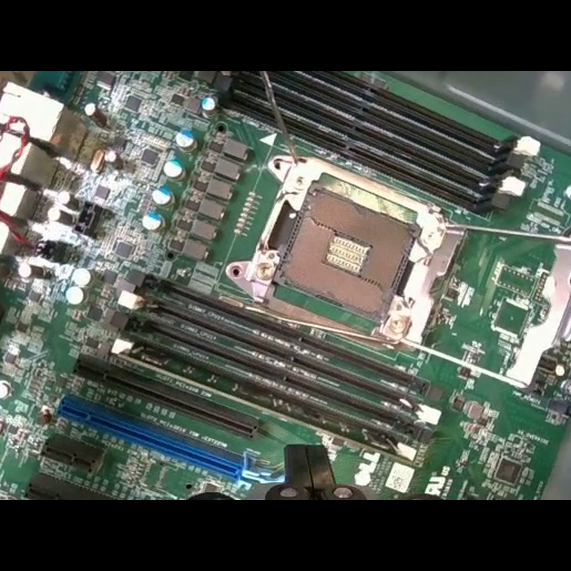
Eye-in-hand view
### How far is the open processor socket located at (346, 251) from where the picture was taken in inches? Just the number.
8.6

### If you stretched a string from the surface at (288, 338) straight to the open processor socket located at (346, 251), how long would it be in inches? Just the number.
2.1

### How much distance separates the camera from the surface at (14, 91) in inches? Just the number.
6.9

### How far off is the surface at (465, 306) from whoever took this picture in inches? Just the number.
8.9

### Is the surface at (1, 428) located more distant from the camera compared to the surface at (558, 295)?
Yes

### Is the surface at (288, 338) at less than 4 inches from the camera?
No

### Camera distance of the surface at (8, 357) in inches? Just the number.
8.0

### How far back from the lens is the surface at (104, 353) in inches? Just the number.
8.1

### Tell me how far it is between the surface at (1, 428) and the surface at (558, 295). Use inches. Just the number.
9.9

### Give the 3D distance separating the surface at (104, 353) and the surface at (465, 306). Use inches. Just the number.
7.1

